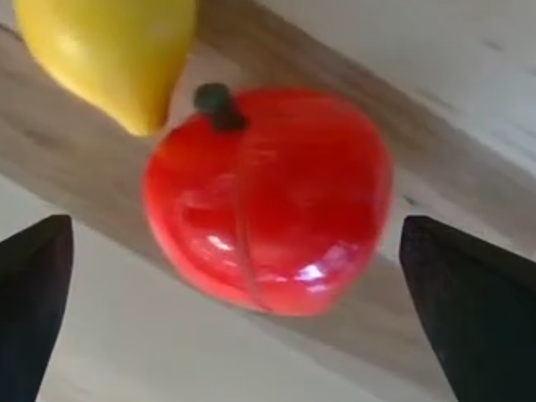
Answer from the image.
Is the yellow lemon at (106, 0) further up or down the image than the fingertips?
The yellow lemon at (106, 0) is further up in the image.
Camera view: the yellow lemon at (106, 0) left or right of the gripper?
Left!
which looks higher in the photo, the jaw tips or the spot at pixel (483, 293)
In the photo, the jaw tips appear higher than the spot at pixel (483, 293).
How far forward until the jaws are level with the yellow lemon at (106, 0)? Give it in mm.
22 millimeters.
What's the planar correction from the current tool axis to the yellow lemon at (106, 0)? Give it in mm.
The gripper should go 31 millimeters to the left and 47 millimeters up.
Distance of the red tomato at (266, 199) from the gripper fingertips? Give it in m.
Around 0.010 meters, I'd say.
